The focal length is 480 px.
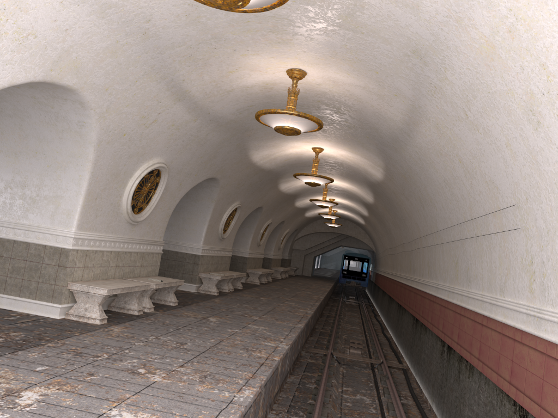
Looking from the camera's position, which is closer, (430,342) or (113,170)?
(113,170)

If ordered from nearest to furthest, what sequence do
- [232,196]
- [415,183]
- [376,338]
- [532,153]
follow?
1. [532,153]
2. [415,183]
3. [232,196]
4. [376,338]

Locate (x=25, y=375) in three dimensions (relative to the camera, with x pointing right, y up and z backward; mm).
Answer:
(-2175, -1431, -4153)

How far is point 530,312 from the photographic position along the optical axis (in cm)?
448

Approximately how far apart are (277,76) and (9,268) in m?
4.79

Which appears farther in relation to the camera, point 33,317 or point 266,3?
point 33,317

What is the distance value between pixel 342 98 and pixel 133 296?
4711 mm

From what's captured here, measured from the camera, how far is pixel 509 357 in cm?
497

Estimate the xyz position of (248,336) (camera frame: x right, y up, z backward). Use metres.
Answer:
(-0.48, -1.98, -7.53)

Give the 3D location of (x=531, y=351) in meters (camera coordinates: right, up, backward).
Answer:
(2.31, -1.30, -4.42)

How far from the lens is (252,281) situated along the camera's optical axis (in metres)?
18.6

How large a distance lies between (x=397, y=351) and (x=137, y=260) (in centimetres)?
877

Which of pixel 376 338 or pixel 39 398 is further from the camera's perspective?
pixel 376 338

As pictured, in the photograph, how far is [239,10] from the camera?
12.7 feet

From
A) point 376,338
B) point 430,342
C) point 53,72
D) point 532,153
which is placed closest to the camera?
point 532,153

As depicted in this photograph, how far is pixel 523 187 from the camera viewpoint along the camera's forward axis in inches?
178

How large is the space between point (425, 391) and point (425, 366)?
1.74 ft

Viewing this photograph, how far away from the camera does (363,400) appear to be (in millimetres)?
9047

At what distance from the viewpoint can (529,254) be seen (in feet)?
15.2

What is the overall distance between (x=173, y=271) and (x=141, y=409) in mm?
9139

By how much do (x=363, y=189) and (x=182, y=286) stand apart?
21.5ft

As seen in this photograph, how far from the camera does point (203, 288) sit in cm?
1271

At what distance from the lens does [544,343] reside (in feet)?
13.7
